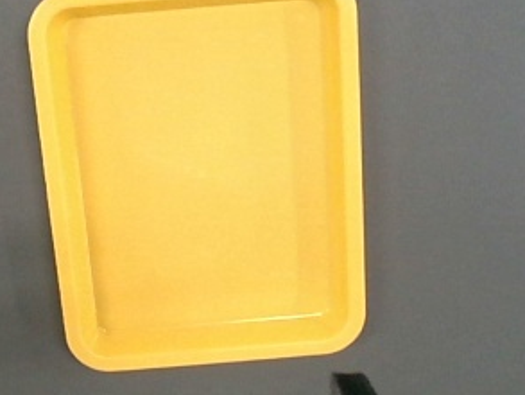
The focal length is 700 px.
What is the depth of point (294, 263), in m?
0.63
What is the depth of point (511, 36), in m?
0.59
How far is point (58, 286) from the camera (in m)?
0.64
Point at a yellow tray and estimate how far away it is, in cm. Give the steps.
Pixel: (199, 101)
Endpoints: (46, 184), (359, 157)
Span in the image = √((359 − 46)² + (184 − 157)²) = 314 px
Real span ≈ 26.4 cm
Distance from the camera = focal length × real span ÷ span in the image = 700 × 26.4 ÷ 314 = 58.9 cm
